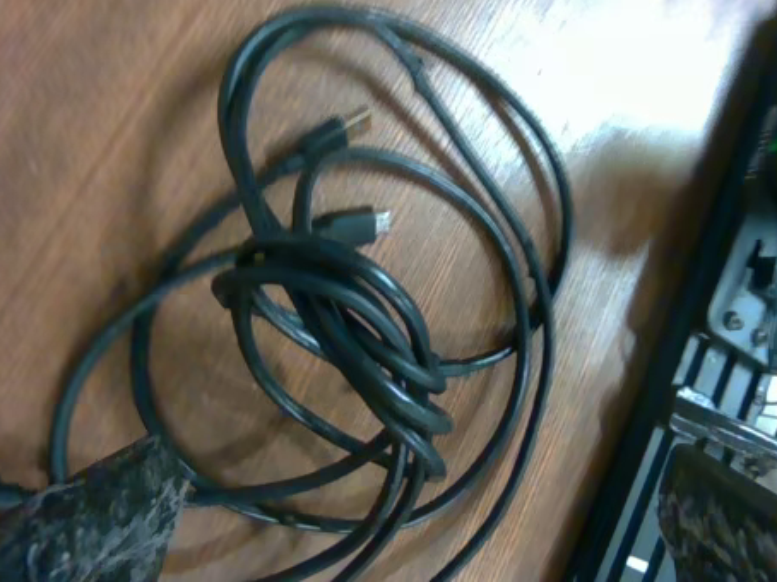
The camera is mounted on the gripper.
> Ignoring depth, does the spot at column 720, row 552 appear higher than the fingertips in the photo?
No.
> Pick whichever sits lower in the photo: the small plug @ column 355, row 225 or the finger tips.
The finger tips.
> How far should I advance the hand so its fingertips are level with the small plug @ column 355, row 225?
13.6 centimeters.
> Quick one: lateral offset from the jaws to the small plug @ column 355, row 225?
Left by 2.9 centimeters.
